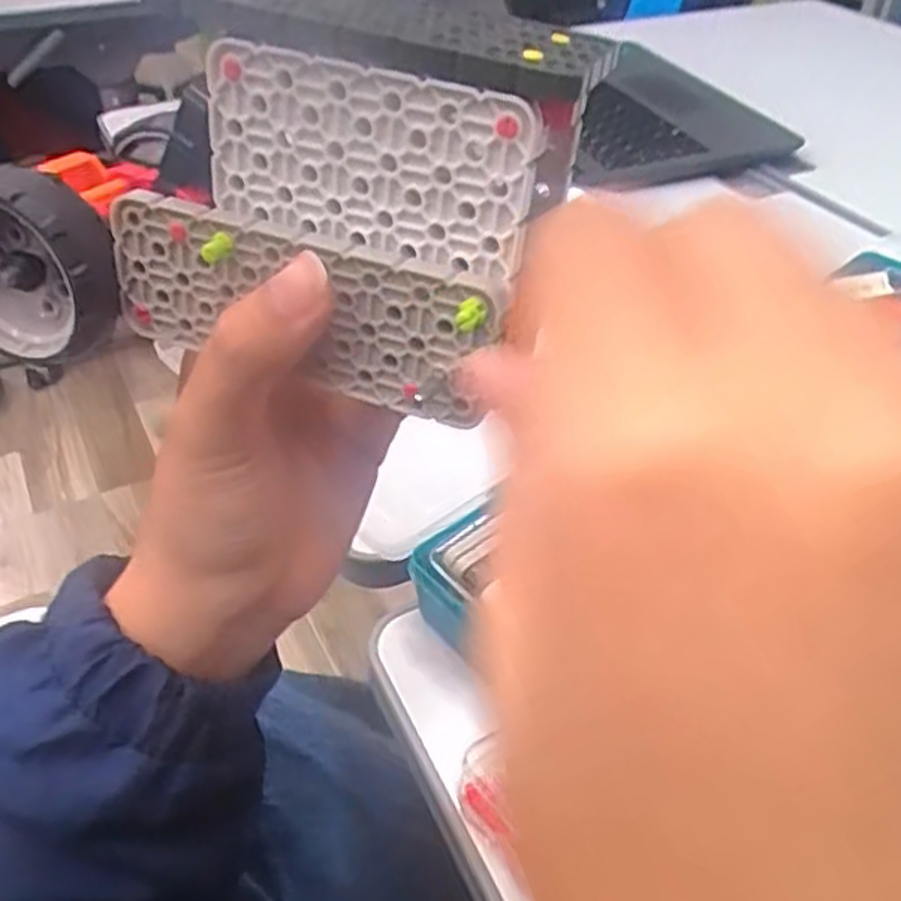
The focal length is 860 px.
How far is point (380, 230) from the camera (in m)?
0.19
